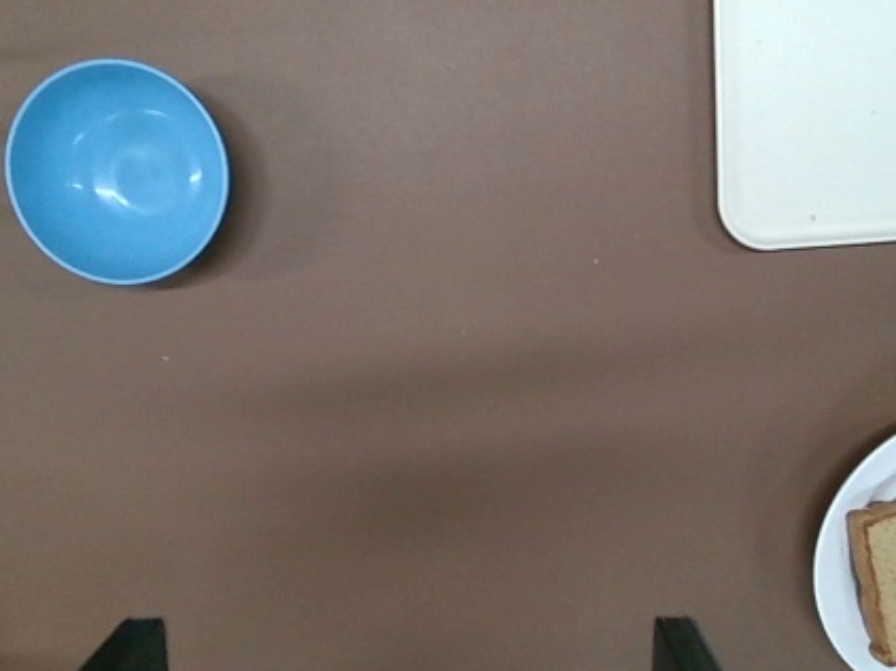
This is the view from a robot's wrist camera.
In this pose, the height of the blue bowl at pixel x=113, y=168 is 0.04 m.
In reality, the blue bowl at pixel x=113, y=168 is 0.13 m wide.
